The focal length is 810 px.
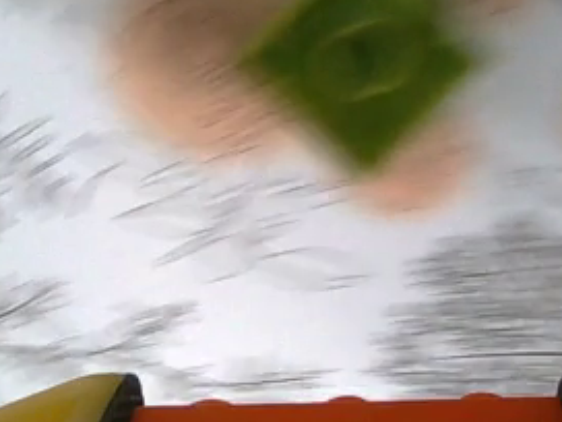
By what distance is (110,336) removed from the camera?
170 mm

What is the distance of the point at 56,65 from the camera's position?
0.500ft

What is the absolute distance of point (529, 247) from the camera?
171 millimetres

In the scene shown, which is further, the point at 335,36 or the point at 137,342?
the point at 137,342

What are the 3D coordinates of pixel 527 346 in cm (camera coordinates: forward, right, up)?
(17.8, 5.5, -3.0)

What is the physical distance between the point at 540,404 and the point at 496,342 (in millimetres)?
95

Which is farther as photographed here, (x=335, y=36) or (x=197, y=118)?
(x=197, y=118)

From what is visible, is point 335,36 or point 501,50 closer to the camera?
point 335,36

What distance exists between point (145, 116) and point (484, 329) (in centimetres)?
8.5

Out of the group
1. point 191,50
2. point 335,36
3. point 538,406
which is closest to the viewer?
point 538,406

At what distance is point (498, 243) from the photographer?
0.170 m

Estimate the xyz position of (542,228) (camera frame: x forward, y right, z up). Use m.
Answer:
(0.170, 0.056, -0.004)

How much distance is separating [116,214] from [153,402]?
0.137ft

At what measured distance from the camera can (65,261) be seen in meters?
0.165

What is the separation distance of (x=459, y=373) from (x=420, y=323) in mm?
15

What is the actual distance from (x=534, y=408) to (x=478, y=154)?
3.43 inches

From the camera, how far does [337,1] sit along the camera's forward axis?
13.1 centimetres

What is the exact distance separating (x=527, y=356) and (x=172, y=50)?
0.101 metres

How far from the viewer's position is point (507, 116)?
162mm

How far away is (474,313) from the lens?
17.5 cm

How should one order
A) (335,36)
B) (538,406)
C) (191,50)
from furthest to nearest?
1. (191,50)
2. (335,36)
3. (538,406)

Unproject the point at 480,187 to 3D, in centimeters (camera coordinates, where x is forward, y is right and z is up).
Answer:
(16.6, 4.2, 0.5)

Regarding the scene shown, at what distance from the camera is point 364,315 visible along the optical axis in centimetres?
17.3
